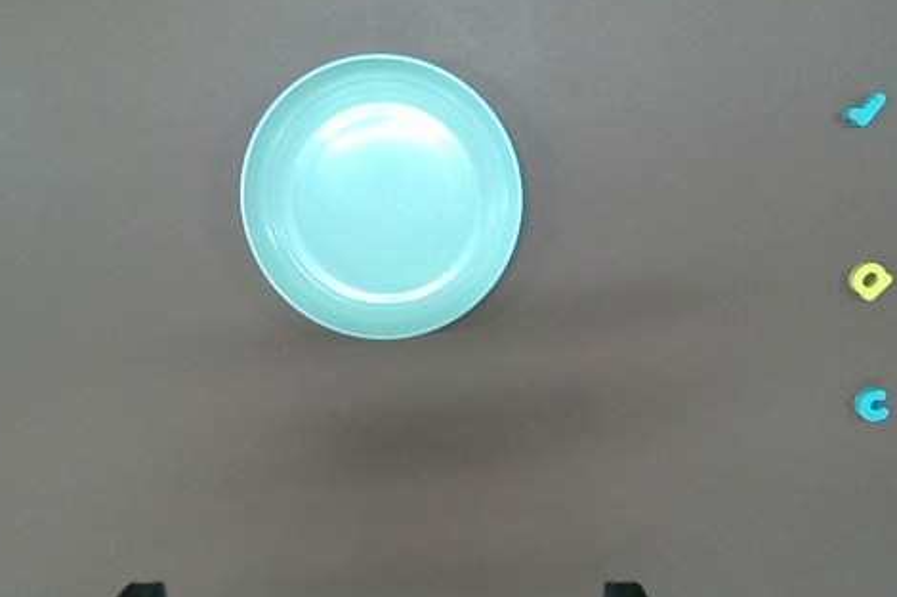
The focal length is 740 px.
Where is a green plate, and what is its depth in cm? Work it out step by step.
Position in the image: (378, 176)
Endpoints: (381, 56), (381, 338)
Apparent size = 338 - 56 = 282 px
Actual size ~ 19.6 cm
Distance from the camera = focal length * actual size / apparent size = 740 * 19.6 / 282 = 51.4 cm
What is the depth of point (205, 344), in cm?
56.7
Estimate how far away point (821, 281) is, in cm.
54.5
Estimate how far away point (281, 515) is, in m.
0.595
